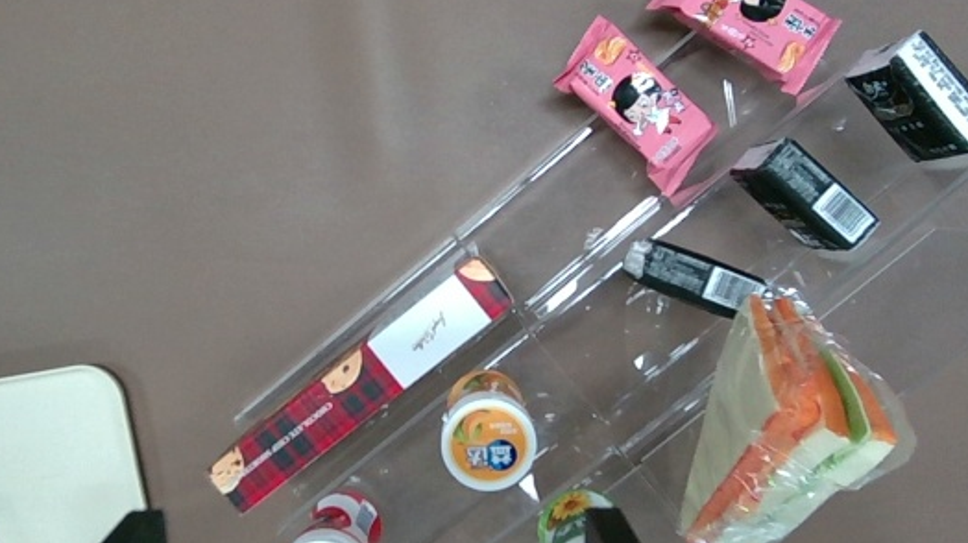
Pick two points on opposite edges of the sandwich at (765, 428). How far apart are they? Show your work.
Actual span ~ 9.3 cm
Endpoints: (720, 357), (817, 509)
Apparent span = sqrt((817 - 720)**2 + (509 - 357)**2) = 180 px
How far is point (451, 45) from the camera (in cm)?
56.0
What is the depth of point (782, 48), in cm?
47.9
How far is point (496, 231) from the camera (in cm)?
56.7
